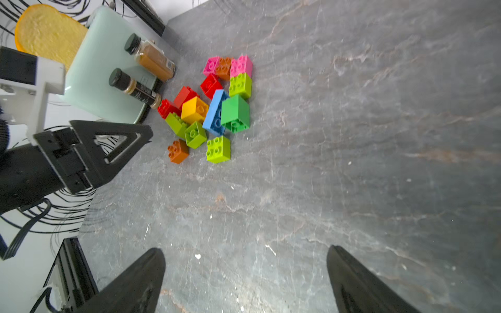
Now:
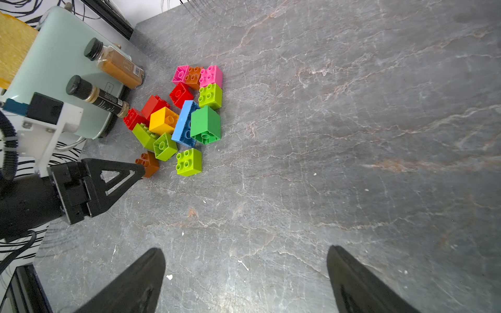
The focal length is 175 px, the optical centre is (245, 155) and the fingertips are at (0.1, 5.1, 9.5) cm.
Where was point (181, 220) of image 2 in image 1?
[209, 204]
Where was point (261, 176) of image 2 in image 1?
[290, 164]
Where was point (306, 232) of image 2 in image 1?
[338, 221]
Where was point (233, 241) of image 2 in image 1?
[261, 226]
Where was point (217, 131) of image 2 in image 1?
[246, 119]
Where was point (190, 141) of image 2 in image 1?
[219, 130]
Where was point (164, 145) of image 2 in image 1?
[195, 133]
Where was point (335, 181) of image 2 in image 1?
[372, 171]
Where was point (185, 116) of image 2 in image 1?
[215, 105]
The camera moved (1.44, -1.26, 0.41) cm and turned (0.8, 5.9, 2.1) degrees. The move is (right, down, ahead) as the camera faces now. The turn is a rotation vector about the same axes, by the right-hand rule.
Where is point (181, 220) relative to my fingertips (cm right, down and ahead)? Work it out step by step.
In image 1: (209, 204)
Lens distortion: small
Corrected for the turn = (209, 204) rotated by (-0.8, -5.9, -2.1) degrees = (192, 210)
Parallax in x = 192 - 181 = 11 px
Pixels from centre = 192 - 245 = -53 px
Depth = (focal length × move right - pixels from centre × move ahead) / parallax = (175 × 1.44 - (-53) × 0.41) / 11 = (252 - (-21.73)) / 11 = 273.73 / 11 = 24.9 cm
Right of the camera ≈ -9.1 cm
Down from the camera ≈ 8.6 cm
From the fingertips = (right, down, depth) - fingertips = (-9.1, 8.6, 24.9) - (0.1, 5.1, 9.5) = (-9.2, 3.5, 15.4) cm
If I closed now, would that point be between the fingertips? no
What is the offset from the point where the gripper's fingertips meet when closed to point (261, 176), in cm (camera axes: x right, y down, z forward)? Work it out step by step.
In image 1: (290, 164)
Lens distortion: small
Corrected for the turn = (290, 164) rotated by (-0.8, -5.9, -2.1) degrees = (272, 165)
Parallax in x = 272 - 261 = 11 px
Pixels from centre = 272 - 245 = 27 px
Depth = (focal length × move right - pixels from centre × move ahead) / parallax = (175 × 1.44 - 27 × 0.41) / 11 = (252 - 11.07) / 11 = 240.93 / 11 = 21.9 cm
Right of the camera ≈ 2.0 cm
Down from the camera ≈ 2.4 cm
From the fingertips = (right, down, depth) - fingertips = (2.0, 2.4, 21.9) - (0.1, 5.1, 9.5) = (1.9, -2.7, 12.4) cm
If I closed now, would that point be between the fingertips? no
